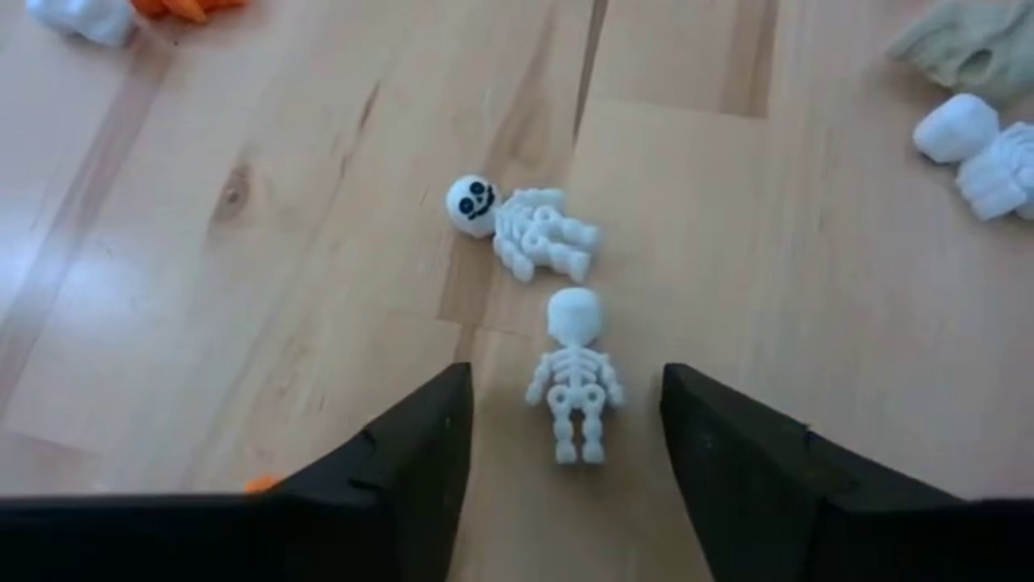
<question>Tell me the width of the black-eyed skull in the real world.</question>
<answer>Around 10 millimeters, I'd say.</answer>
<question>What's the range from the camera to the pale wooden table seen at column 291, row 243?</question>
<answer>Estimated at 129 millimeters.</answer>
<question>What's the camera depth reading for the black-eyed skull?</question>
<answer>About 115 millimeters.</answer>
